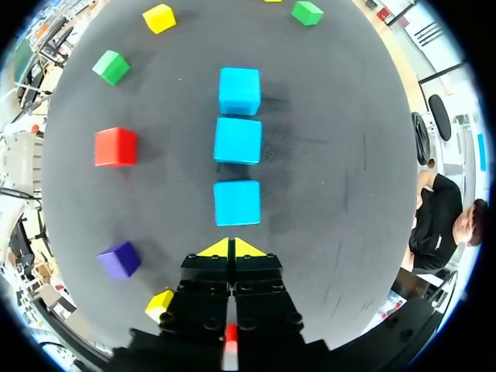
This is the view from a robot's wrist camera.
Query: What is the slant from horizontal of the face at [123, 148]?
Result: About 88°.
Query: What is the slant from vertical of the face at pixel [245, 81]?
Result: About 88°.
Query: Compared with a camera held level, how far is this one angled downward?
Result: About 83°.
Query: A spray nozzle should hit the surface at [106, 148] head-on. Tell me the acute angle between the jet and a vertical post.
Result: About 1°.
